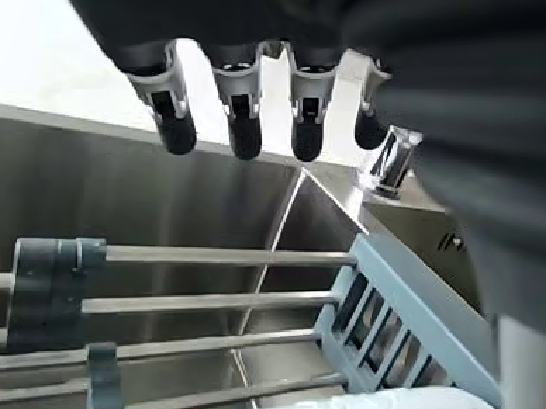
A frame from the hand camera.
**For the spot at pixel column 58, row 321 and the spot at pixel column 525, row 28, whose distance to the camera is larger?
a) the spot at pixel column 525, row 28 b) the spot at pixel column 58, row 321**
b

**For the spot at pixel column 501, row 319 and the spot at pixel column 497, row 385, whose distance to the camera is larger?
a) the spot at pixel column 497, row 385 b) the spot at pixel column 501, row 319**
a

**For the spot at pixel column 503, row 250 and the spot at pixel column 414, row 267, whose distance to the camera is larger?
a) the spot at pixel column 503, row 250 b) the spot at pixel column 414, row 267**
b

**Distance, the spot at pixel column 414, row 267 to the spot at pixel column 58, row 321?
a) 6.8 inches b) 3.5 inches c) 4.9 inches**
a

